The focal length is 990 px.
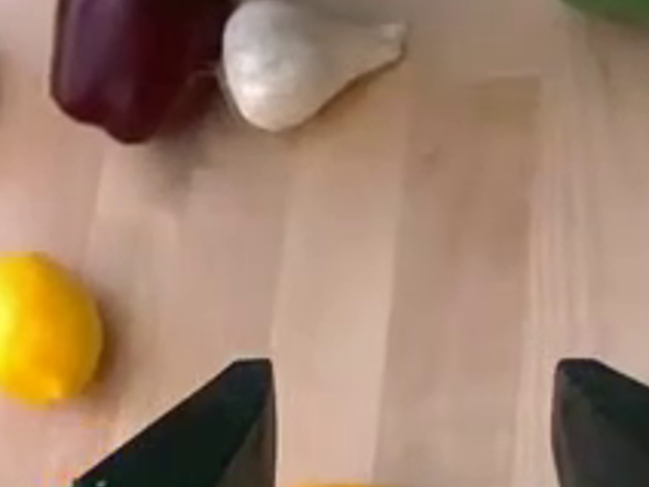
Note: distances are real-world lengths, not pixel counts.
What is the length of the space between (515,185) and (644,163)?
0.043 metres

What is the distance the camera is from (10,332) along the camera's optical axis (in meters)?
0.366

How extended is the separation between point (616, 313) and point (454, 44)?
0.121 meters

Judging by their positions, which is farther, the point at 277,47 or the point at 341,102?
the point at 341,102

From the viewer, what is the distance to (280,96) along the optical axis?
367mm

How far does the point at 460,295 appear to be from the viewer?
34.1cm

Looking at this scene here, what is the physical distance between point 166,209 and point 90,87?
6.0cm

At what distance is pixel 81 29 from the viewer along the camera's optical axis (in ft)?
1.228

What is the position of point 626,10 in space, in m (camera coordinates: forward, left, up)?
(0.304, -0.092, 0.071)

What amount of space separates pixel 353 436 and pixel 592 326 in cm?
8.9

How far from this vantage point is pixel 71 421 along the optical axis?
1.300 ft

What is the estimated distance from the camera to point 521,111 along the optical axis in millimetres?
352

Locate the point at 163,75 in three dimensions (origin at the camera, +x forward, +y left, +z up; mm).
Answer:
(380, 61, 64)

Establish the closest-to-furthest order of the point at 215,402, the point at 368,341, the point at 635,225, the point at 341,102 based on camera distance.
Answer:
the point at 215,402 < the point at 635,225 < the point at 368,341 < the point at 341,102

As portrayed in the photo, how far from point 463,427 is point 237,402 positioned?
0.242 m

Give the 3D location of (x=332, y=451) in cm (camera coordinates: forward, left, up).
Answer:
(34.4, -0.3, -7.2)

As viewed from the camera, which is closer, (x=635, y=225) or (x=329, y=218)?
(x=635, y=225)

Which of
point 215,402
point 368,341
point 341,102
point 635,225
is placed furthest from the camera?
point 341,102

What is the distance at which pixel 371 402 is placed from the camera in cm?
34.3

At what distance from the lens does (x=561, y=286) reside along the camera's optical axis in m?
0.326

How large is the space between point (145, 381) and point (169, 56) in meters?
0.125

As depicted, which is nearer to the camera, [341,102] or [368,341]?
[368,341]

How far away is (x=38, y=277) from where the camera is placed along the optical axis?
376 mm
